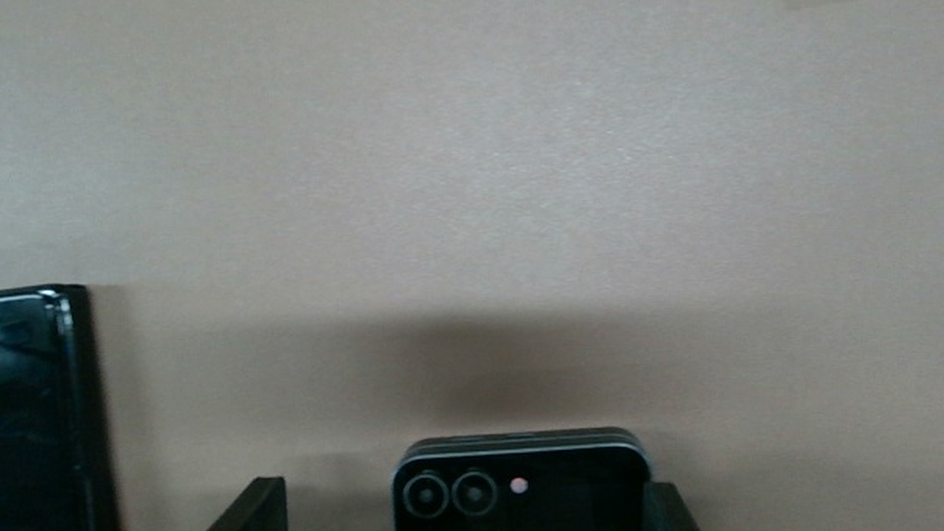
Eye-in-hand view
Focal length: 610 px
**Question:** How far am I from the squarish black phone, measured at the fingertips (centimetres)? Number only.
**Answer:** 1.6

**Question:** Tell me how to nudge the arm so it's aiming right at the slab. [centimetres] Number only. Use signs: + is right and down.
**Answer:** -12.1, -1.5

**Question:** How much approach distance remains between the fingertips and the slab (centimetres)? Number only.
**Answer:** 0.7

